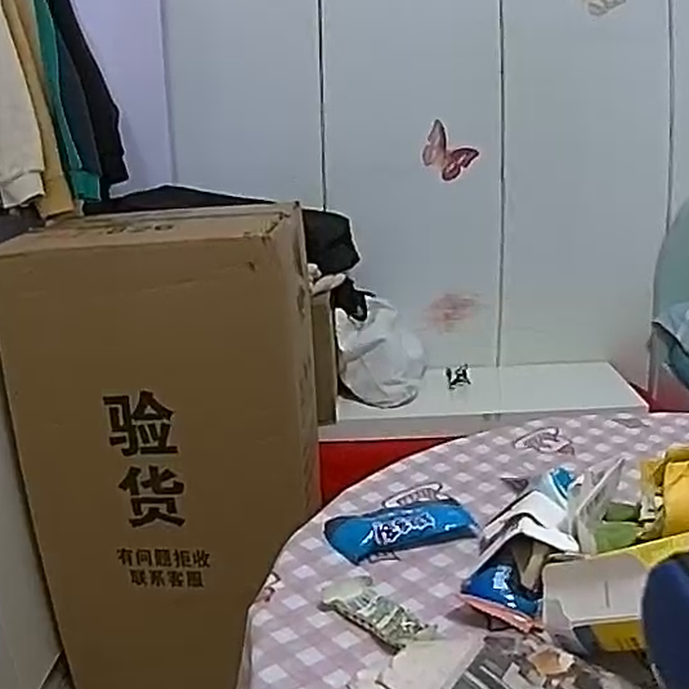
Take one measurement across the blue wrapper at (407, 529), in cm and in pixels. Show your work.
Physical size ≈ 9.6 cm
Edge pixels: (330, 543), (471, 519)
Size in pixels = √((471 - 330)² + (543 - 519)²) = 143 px
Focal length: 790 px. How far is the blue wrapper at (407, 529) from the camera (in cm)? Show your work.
Depth = focal length · physical size / size in pixels = 790 · 9.6 / 143 = 53.0 cm
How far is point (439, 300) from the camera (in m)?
1.814
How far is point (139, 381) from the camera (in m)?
1.139
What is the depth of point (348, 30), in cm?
165.5
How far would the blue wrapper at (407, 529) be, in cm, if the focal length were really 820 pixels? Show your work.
Depth = focal length · physical size / size in pixels = 820 · 9.6 / 143 = 55.0 cm
